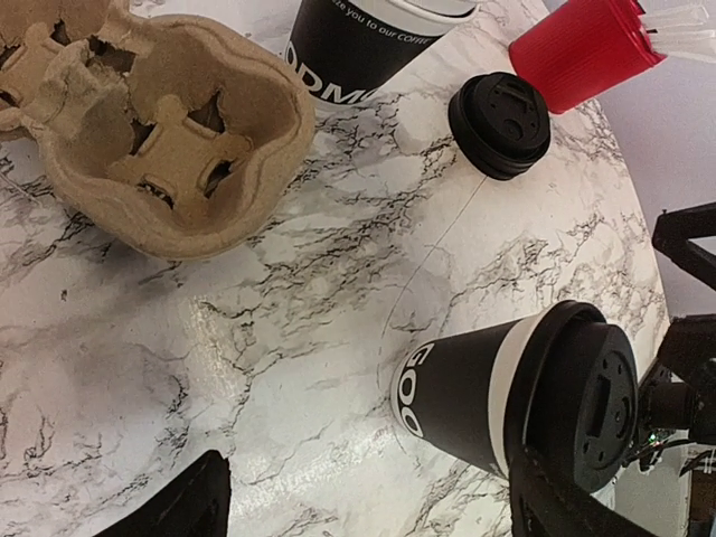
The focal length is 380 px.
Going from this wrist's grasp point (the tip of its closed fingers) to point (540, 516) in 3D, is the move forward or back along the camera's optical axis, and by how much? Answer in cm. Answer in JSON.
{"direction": "back", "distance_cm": 2.2}

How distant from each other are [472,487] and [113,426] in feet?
0.766

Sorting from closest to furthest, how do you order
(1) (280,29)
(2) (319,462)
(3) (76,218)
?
(3) (76,218)
(2) (319,462)
(1) (280,29)

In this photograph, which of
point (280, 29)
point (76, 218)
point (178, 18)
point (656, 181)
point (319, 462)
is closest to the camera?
point (178, 18)

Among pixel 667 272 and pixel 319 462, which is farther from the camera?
pixel 667 272

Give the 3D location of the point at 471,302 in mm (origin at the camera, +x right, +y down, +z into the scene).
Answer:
(76, 19, 261)

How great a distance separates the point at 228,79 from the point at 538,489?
189mm

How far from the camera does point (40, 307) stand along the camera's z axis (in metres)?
0.140

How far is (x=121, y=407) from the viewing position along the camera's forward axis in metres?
0.152

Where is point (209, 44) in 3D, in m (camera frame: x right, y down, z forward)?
(-0.070, -0.104, 0.139)

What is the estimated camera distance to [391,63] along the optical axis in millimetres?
182

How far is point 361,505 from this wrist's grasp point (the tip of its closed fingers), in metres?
0.134

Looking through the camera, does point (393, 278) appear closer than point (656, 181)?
Yes

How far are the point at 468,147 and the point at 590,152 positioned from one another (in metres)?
0.244

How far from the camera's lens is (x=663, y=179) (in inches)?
17.55

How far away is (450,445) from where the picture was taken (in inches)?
6.24

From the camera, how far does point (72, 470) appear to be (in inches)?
5.20

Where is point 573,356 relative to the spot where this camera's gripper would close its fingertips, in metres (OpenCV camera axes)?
(0.071, -0.025, 0.022)

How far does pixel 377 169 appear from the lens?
0.243 m

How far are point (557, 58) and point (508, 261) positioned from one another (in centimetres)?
23.1

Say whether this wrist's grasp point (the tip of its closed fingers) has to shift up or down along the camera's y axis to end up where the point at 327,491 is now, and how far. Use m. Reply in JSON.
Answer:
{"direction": "down", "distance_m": 0.070}

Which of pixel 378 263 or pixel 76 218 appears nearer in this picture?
pixel 76 218

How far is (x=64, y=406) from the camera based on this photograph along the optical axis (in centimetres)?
13.7

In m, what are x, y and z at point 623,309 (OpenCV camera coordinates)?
(0.308, 0.040, 0.376)

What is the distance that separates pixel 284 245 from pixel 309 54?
0.110 metres

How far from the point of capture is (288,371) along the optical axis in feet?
0.639

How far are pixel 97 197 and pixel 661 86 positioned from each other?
681mm
